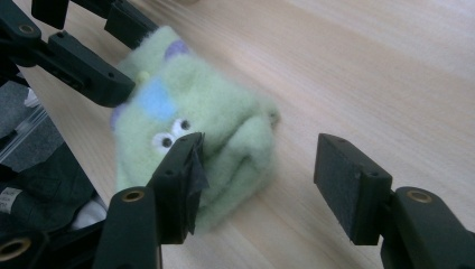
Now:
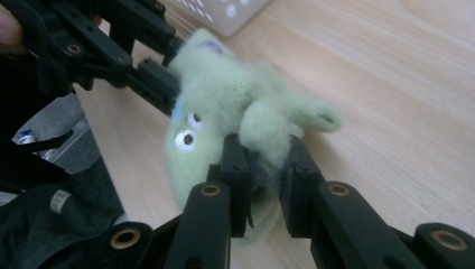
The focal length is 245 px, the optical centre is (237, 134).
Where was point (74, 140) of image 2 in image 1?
[19, 142]
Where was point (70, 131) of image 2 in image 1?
[12, 132]
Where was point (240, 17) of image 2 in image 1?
out of view
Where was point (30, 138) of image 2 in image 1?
out of view
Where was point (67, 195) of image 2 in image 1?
[18, 192]
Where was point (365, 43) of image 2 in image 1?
out of view
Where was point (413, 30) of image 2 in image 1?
out of view
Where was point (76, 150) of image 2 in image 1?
[23, 153]
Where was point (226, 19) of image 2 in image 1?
out of view
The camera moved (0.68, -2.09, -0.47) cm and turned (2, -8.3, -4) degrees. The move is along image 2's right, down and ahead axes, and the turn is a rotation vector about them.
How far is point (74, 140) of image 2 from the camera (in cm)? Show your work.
Same point in image 1: (19, 142)
Lens distortion: small
Corrected for the turn = (19, 142) rotated by (-2, 8.3, 4) degrees = (75, 137)
Parallax in y = 137 − 140 = -3 px, too small to triangulate
Depth ≈ 125.6 cm
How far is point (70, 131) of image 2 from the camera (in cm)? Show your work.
Same point in image 1: (12, 132)
Lens distortion: small
Corrected for the turn = (12, 132) rotated by (-2, 8.3, 4) degrees = (71, 127)
Parallax in y = 127 − 131 = -4 px, too small to triangulate
Depth ≈ 129.5 cm
